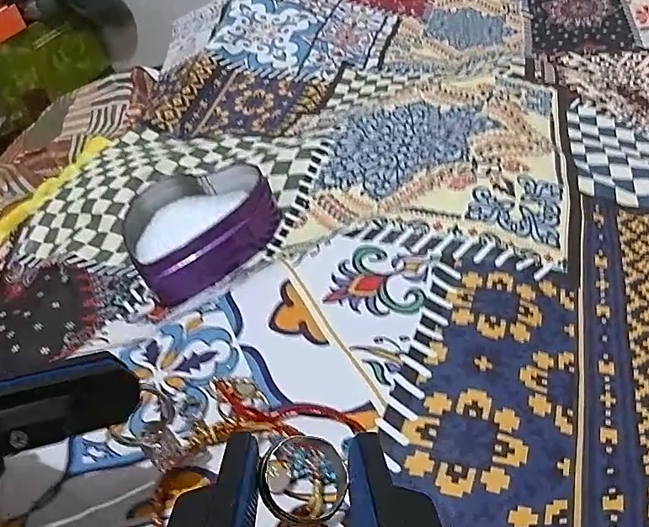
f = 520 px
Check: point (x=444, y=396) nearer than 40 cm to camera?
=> yes
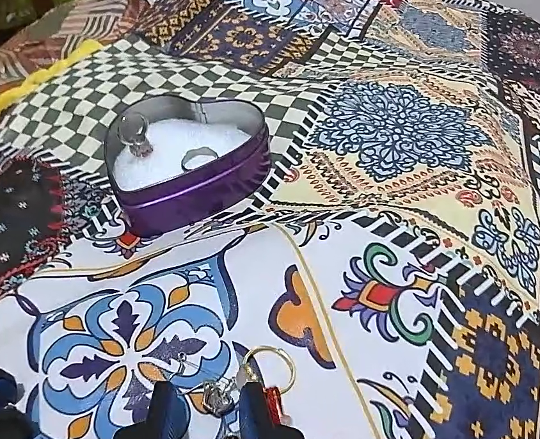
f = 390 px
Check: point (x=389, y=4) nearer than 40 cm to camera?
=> no
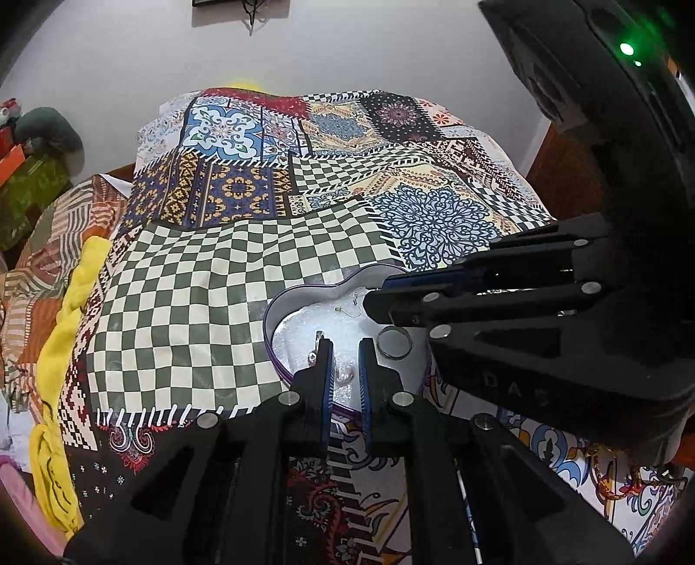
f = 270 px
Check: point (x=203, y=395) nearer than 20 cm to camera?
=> yes
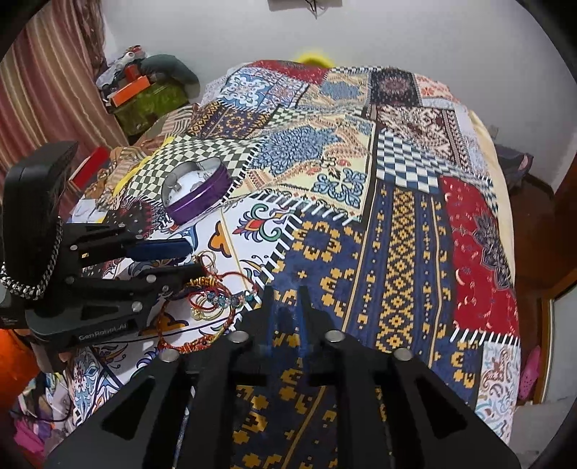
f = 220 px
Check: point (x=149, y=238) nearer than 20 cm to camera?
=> no
